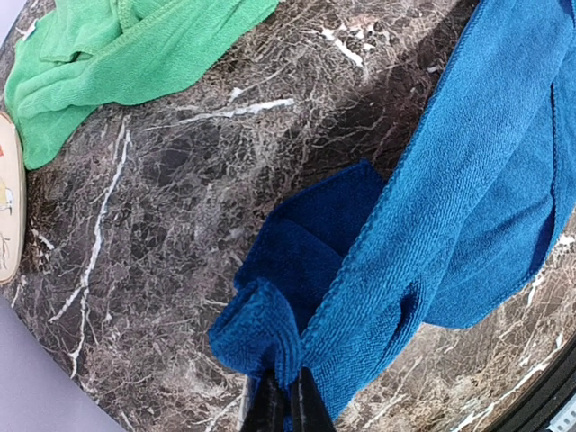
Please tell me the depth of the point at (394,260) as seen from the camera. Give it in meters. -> 0.125
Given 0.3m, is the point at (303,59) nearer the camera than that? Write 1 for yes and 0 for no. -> 1
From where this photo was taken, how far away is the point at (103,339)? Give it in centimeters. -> 24.5
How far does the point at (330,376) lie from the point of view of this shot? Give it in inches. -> 4.4
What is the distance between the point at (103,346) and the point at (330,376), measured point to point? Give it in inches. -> 9.5
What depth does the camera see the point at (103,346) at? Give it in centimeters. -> 24.7
